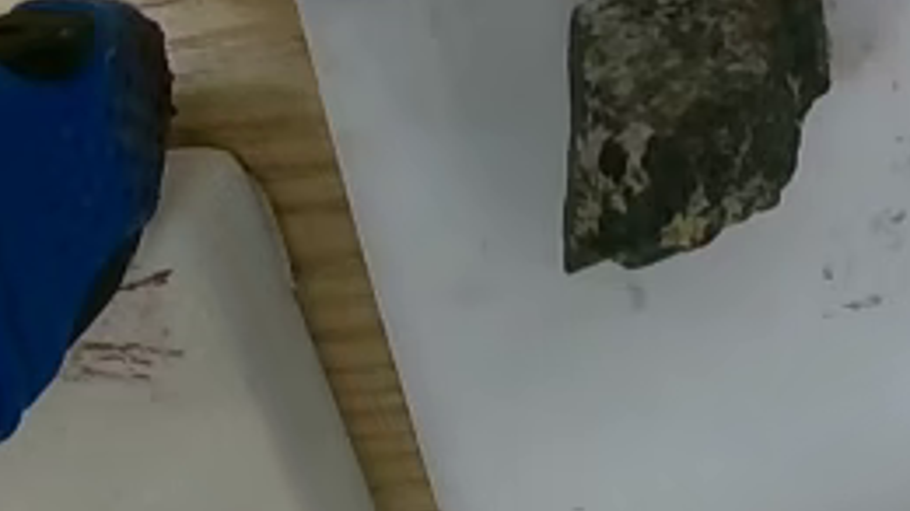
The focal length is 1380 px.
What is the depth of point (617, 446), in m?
0.15
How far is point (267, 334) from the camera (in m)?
0.13
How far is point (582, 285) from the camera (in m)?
0.14
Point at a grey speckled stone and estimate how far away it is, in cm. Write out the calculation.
Position in the image: (694, 54)
Endpoints: (572, 107), (803, 116)
Apparent size = sqrt((803 - 572)^2 + (116 - 107)^2) = 231 px
True size: about 1.9 cm
Depth = focal length * true size / apparent size = 1380 * 1.9 / 231 = 11.4 cm
